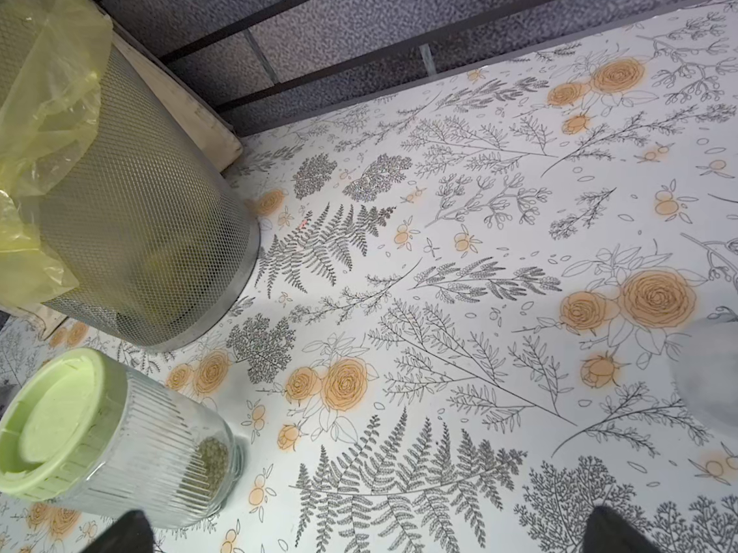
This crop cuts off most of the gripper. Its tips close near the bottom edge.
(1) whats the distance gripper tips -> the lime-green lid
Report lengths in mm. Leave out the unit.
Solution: 234
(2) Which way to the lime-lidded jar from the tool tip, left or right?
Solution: left
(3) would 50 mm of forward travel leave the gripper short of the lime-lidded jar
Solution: Yep.
